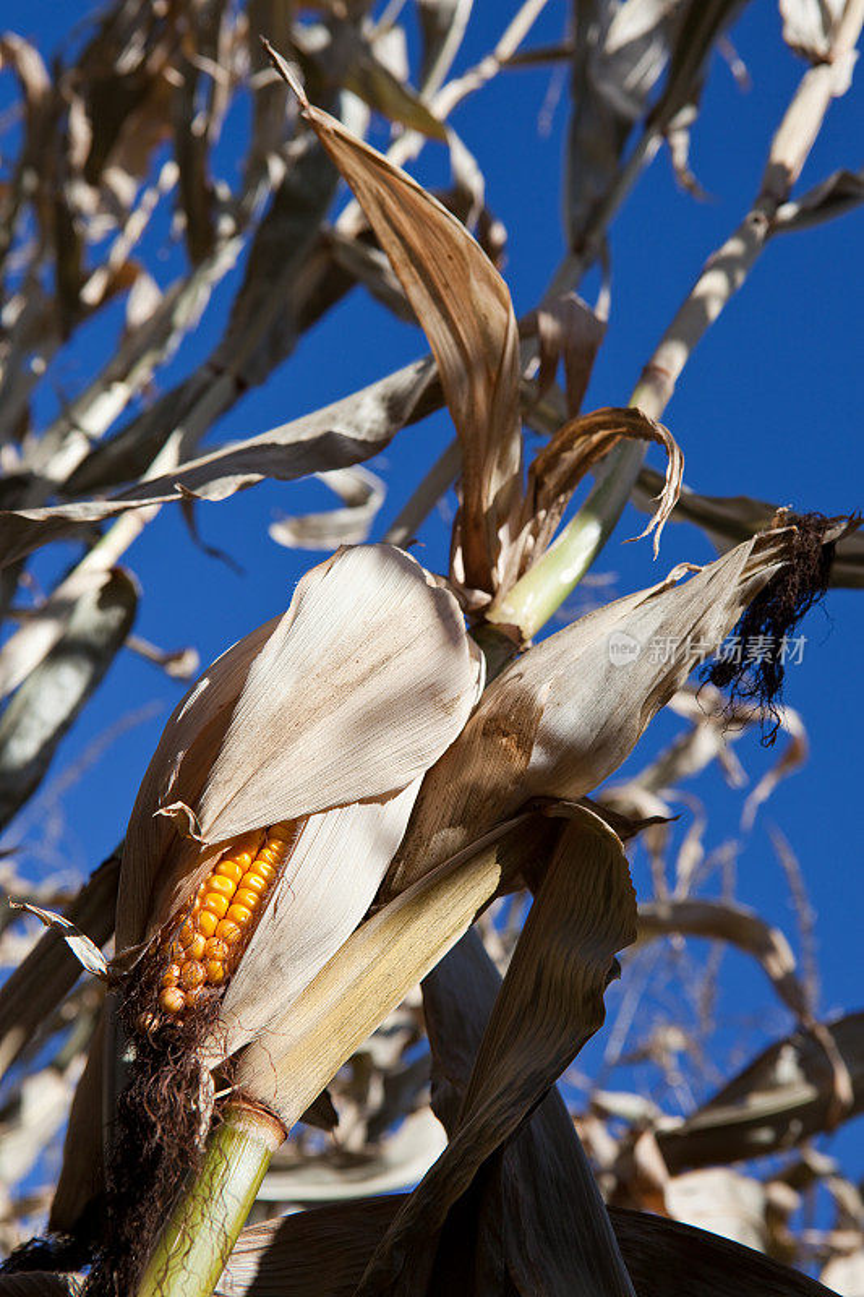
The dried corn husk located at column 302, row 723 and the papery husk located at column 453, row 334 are 0.191 m apart.
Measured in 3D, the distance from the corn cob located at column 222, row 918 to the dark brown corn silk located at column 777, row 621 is 0.244 m.
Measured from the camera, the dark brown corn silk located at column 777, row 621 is 0.656 m away.
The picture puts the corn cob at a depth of 0.536 m.
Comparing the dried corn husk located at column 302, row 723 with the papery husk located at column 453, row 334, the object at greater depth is the papery husk.
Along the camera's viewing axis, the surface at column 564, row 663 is 0.579 m out.
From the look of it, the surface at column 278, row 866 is 0.548 m from the camera.
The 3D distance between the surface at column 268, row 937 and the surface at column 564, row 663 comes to 0.133 m.
